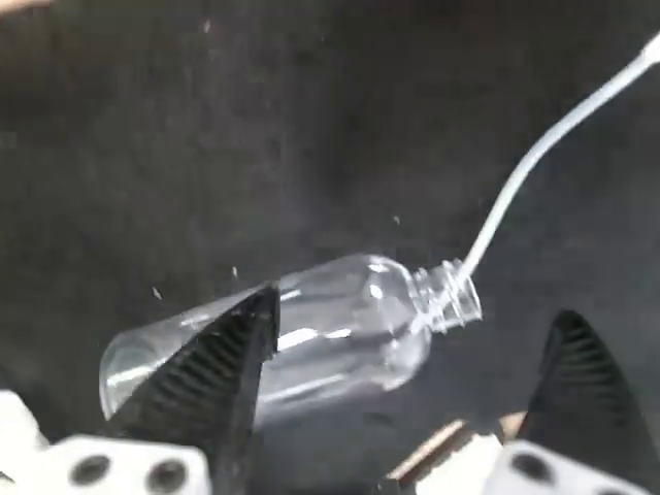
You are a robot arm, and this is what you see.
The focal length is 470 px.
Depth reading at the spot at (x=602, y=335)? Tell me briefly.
Approximately 7.1 inches.
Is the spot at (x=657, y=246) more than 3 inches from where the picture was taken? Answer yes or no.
Yes
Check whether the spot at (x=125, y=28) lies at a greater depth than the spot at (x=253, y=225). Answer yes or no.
No
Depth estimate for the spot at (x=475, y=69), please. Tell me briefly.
Somewhere near 4.8 inches.
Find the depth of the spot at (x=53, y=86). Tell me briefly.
It's 4.8 inches away.
